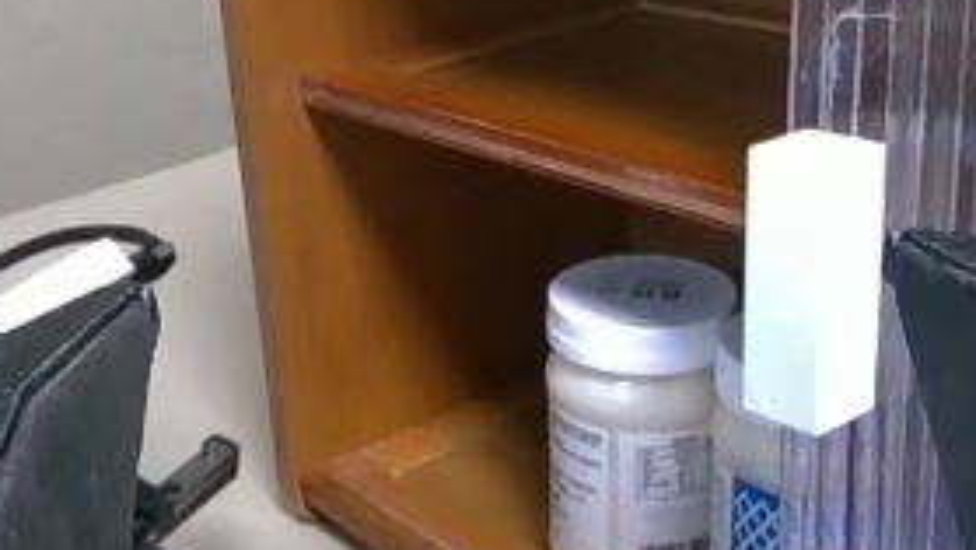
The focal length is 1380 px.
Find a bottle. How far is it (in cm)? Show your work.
Location: (634, 320)
Edge pixels: (551, 421), (708, 438)
Apparent size = √((708 − 551)² + (438 − 421)²) = 158 px
True size ≈ 4.2 cm
Depth = focal length × true size / apparent size = 1380 × 4.2 / 158 = 36.7 cm
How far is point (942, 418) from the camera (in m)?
0.099
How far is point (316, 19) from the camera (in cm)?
41.8
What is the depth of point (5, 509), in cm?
7.8
